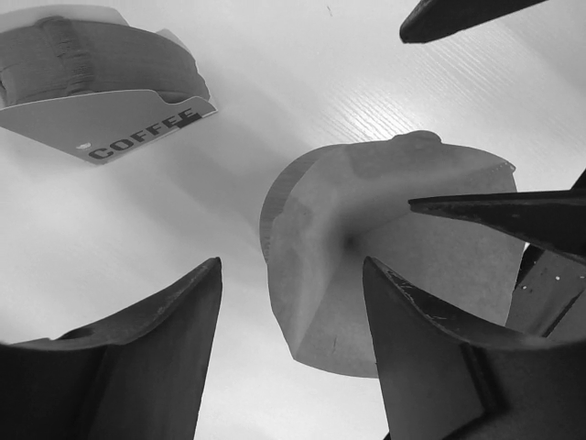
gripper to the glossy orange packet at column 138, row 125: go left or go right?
Left
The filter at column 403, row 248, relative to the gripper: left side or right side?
Right
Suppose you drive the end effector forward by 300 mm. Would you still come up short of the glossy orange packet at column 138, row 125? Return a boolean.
False
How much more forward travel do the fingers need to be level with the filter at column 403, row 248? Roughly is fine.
31 mm
